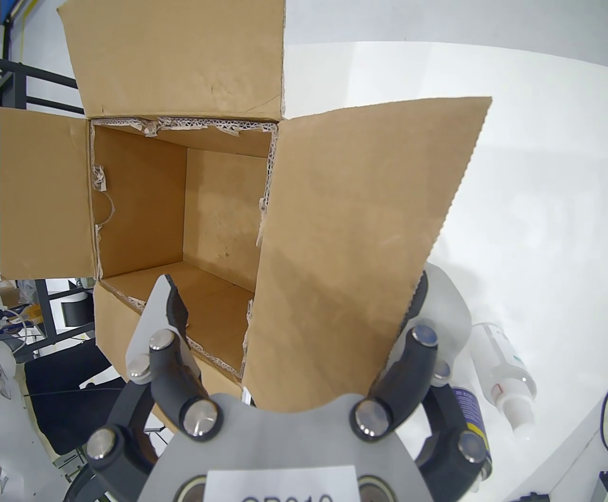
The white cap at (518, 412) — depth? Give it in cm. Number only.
15.1

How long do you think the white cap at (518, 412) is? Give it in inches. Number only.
1.1

